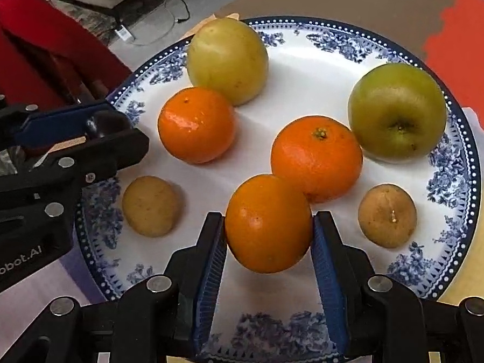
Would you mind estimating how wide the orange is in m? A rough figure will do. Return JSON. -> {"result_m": 0.03}
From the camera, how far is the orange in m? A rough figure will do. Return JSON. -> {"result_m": 0.10}
